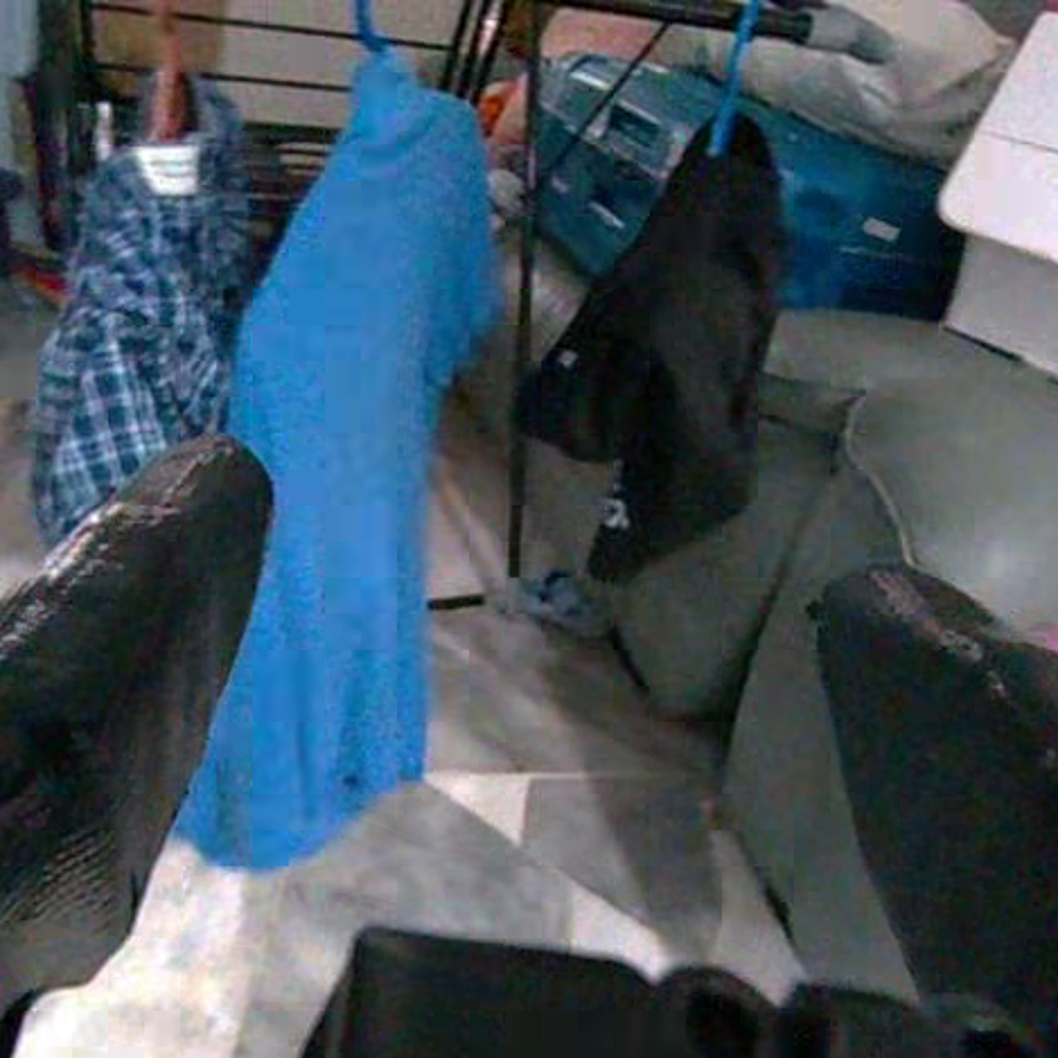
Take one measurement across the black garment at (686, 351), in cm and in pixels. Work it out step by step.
True span: about 14.7 cm
Endpoints: (564, 334), (762, 362)
Span in the image = sqrt((762 - 564)^2 + (362 - 334)^2) = 200 px
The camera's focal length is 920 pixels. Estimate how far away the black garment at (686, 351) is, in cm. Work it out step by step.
Depth = focal length * true span / span in the image = 920 * 14.7 / 200 = 67.6 cm
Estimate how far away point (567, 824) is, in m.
1.037
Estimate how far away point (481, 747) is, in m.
1.110
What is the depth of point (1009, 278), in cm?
88.3
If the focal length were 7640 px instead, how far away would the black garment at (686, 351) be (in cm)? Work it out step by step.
Depth = focal length * true span / span in the image = 7640 * 14.7 / 200 = 561.5 cm
